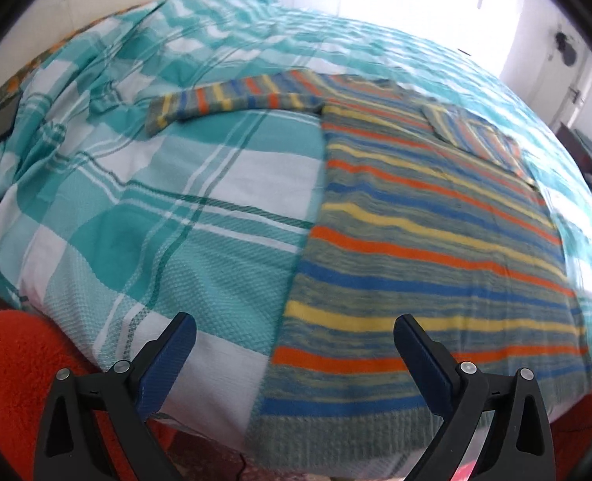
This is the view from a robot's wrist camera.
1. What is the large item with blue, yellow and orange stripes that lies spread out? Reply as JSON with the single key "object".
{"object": "sweater"}
2. Give me the range from the camera to the bedspread located at (203, 206). Report lengths in inches. Roughly is fine. Reply in plain English.
Looks like 7 in.
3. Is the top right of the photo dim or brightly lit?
It is brightly lit, with some areas washed out to white.
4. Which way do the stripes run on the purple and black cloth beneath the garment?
The cloth beneath the garment isn't purple and black; it is teal and white, with a plaid pattern whose stripes cross each other.
